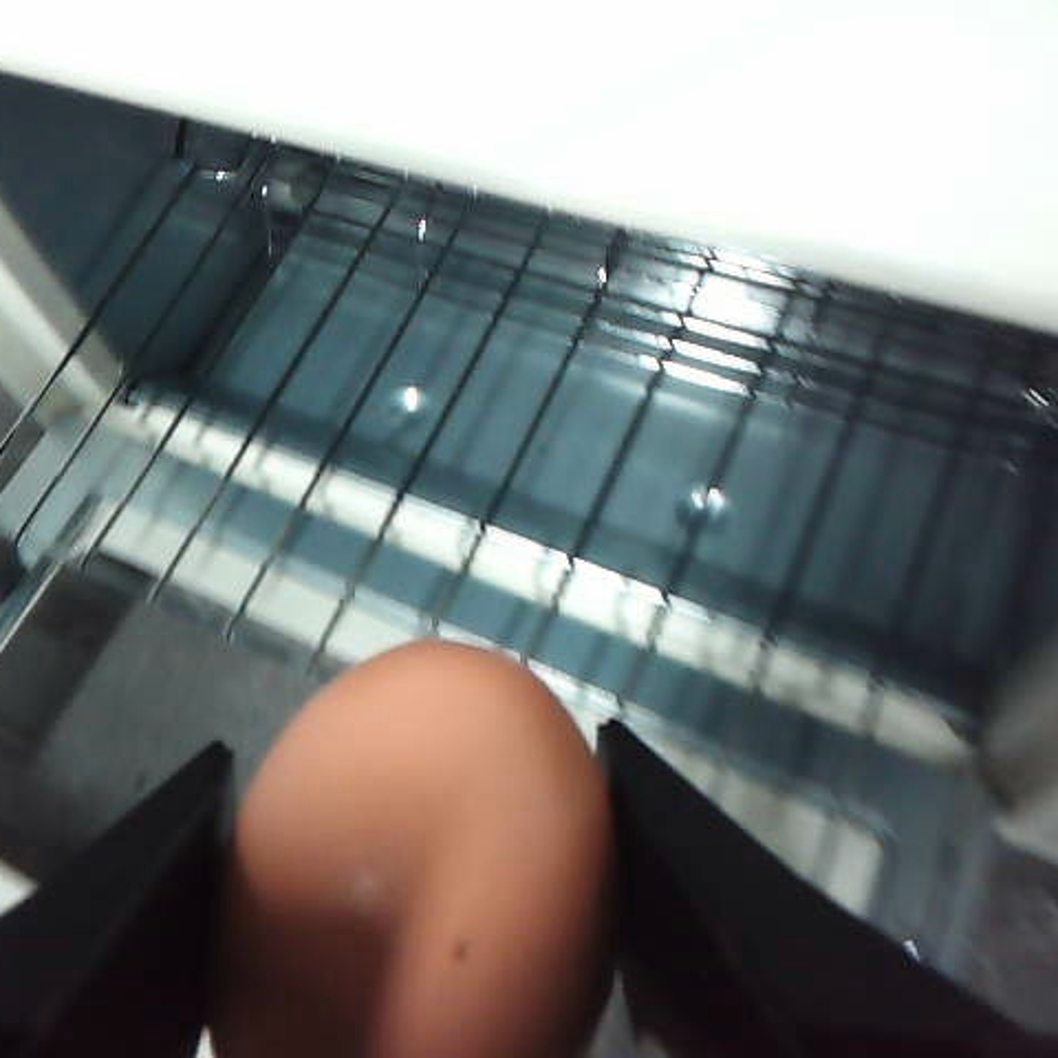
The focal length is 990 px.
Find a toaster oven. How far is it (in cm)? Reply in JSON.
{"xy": [353, 406], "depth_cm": 33.7}
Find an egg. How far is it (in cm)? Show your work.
Position in the image: (422, 880)
Edge pixels: (232, 849), (611, 849)
Size in the image = 611 - 232 = 379 px
Physical size ≈ 3.7 cm
Depth = focal length × physical size / size in the image = 990 × 3.7 / 379 = 9.7 cm
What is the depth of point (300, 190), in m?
0.35
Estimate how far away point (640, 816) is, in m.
0.10
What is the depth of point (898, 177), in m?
0.12
